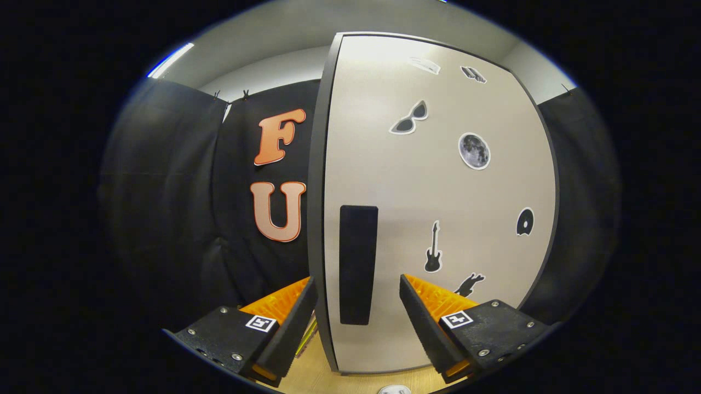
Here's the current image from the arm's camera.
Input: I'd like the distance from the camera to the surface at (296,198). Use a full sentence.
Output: The surface at (296,198) has a depth from the camera of 769 mm.
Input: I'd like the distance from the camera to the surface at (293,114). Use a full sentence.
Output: The surface at (293,114) has a depth from the camera of 745 mm.
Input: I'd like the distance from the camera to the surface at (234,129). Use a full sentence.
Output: The surface at (234,129) has a depth from the camera of 759 mm.
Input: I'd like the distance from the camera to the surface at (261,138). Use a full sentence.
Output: The surface at (261,138) has a depth from the camera of 758 mm.
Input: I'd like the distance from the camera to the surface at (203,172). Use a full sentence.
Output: The surface at (203,172) has a depth from the camera of 744 mm.
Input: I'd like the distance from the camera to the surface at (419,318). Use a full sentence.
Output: The surface at (419,318) has a depth from the camera of 89 mm.
